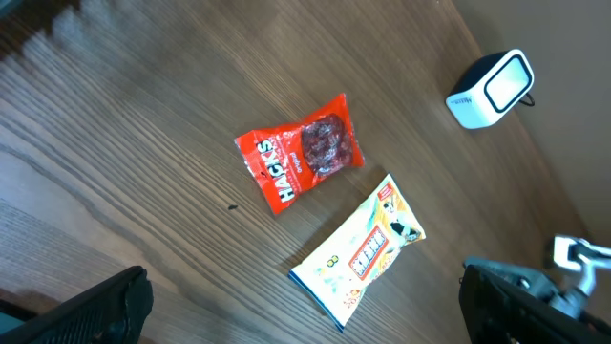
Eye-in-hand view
In camera coordinates, point 515,18 has a depth of 21.0 in.
The segment joining point 543,75 and point 435,30 has a length of 9.3 in.
The z-distance from the camera to point 63,211 is 13.0 in.
The estimated depth of point 435,30 from the camera is 21.4 in.
Between point 543,75 and point 232,239, the one that lies farther from the camera is point 543,75.
